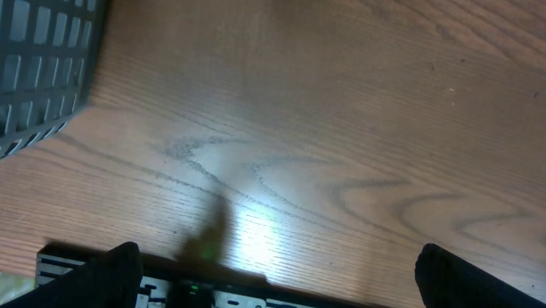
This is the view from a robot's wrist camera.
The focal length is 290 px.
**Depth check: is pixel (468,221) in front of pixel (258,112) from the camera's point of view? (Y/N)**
N

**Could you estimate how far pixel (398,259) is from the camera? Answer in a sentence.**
The z-distance from the camera to pixel (398,259) is 42.0 centimeters.

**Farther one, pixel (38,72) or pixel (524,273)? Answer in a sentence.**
Of pixel (38,72) and pixel (524,273), the one farther from the camera is pixel (524,273).

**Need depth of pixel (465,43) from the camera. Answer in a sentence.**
The distance between the lens and pixel (465,43) is 34.6 centimeters.

